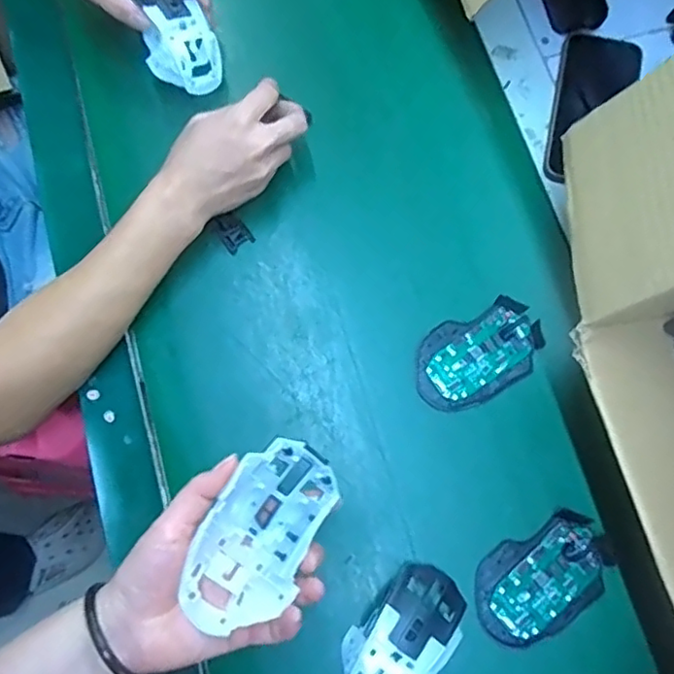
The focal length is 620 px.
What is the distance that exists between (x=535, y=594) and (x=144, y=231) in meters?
0.421

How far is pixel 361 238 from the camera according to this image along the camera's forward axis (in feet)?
1.901

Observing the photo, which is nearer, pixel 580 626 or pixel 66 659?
pixel 66 659

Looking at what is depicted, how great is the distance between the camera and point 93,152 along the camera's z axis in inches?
23.34

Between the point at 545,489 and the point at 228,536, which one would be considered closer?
the point at 228,536

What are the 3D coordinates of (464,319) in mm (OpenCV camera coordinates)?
(113, -16, 548)

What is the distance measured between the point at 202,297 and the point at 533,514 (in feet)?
1.099

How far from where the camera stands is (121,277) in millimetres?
500

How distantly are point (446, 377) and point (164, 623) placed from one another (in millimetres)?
291

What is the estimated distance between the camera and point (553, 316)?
0.542 m

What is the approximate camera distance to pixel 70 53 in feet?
2.012

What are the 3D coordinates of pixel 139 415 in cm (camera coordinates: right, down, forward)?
(-16.8, 6.6, 52.6)

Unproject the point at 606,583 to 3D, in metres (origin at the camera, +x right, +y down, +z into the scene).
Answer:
(0.211, 0.193, 0.486)

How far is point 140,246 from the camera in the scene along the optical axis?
499 millimetres

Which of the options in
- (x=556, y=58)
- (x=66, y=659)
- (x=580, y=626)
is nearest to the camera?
(x=66, y=659)

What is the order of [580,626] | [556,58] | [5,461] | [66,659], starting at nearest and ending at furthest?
[66,659] < [580,626] < [556,58] < [5,461]

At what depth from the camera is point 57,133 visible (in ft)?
2.002

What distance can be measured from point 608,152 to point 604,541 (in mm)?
300

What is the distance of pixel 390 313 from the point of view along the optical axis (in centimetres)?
55.5

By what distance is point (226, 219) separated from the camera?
56.2 cm

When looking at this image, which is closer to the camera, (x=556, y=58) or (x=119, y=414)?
(x=119, y=414)

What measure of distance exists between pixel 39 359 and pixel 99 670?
24.2 centimetres

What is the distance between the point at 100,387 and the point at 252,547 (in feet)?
0.742
